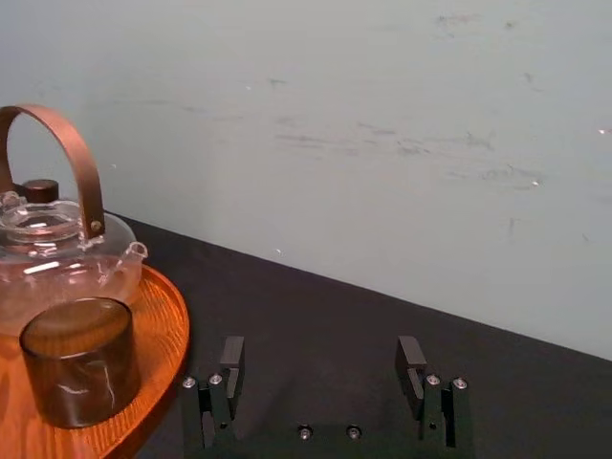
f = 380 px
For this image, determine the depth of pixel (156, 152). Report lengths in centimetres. Approximately 53 centimetres.
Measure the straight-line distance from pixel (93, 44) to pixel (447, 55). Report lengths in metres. I'd say 0.47 metres.
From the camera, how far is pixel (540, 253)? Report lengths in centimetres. Its depth is about 36 centimetres.
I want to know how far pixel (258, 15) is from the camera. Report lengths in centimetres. It's 41 centimetres away.
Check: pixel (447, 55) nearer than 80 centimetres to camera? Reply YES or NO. YES
